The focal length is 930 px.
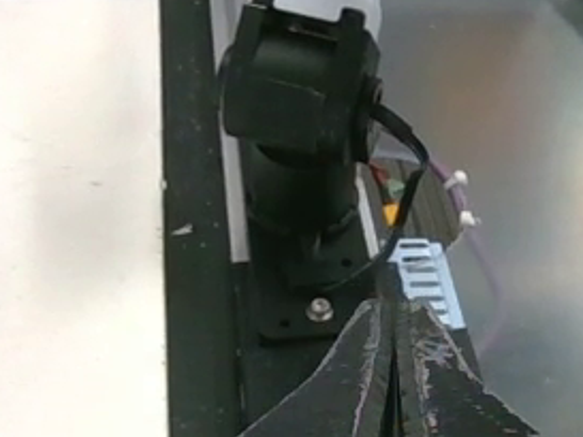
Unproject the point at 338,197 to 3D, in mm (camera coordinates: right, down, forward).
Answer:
(29, -13, 541)

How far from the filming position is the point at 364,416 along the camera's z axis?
0.308 ft

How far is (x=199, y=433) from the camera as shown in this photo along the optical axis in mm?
474

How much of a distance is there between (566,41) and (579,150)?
0.427 feet

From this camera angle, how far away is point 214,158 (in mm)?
614

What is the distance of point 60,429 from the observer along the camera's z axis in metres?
0.474

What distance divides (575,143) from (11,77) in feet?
1.293

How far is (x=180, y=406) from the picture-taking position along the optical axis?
0.484 metres

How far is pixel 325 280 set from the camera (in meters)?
0.529

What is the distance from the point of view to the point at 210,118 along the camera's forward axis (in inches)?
25.24

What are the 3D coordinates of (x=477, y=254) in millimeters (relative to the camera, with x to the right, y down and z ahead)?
(115, 22, 562)

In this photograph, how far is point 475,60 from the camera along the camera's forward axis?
70.0 cm

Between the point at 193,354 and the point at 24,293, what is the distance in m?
0.102

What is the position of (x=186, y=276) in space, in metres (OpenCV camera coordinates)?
(-0.058, 0.033, 0.545)

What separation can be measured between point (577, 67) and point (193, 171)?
313 millimetres

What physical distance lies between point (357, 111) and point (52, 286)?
0.198 meters

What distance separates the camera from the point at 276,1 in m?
0.465
